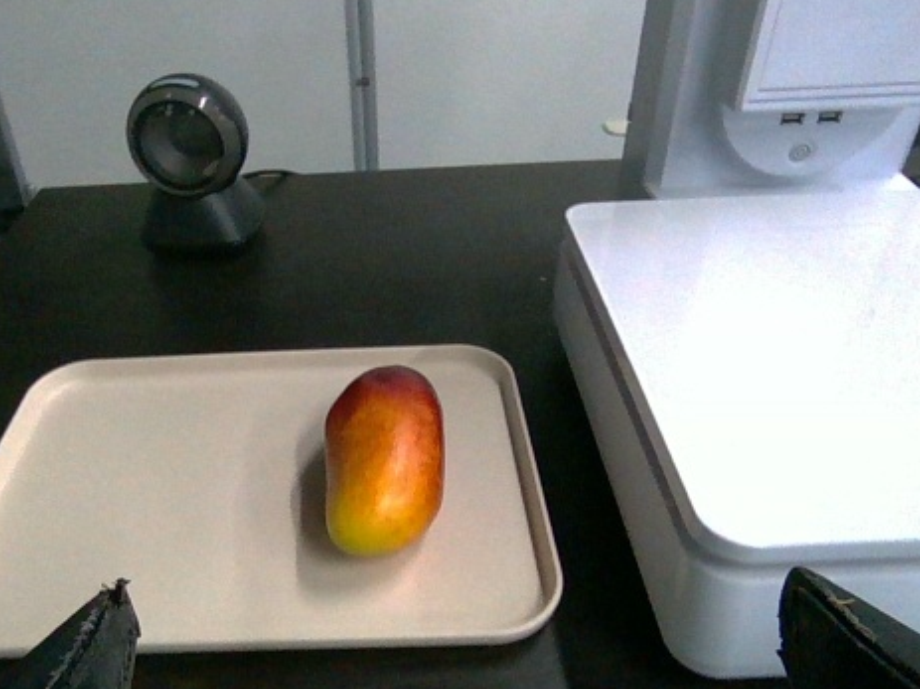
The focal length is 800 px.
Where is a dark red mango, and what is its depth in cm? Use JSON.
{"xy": [382, 461], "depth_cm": 37.5}
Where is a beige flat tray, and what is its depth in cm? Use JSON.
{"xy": [165, 499], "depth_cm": 43.5}
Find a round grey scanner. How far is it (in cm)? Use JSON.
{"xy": [197, 161], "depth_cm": 63.2}
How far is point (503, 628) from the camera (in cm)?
35.9
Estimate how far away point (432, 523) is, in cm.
41.0
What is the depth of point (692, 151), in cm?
55.7
